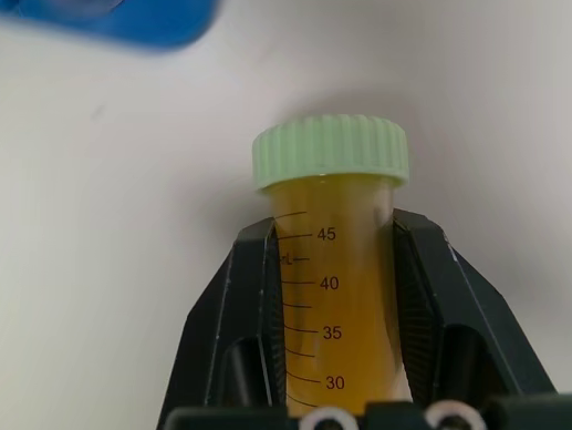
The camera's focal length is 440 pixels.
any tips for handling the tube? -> Grip it firmly by its sides without squeezing too hard, and keep it upright in case the cap isn't tight.
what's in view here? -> A capped tube held between black gripper jaws, a white surface, and part of a blue object at the top left.
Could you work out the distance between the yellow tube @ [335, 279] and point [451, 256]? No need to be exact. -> 2 cm
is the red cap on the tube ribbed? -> It's ribbed, but the cap is light green, not red.
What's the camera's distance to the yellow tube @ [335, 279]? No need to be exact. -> 8 cm
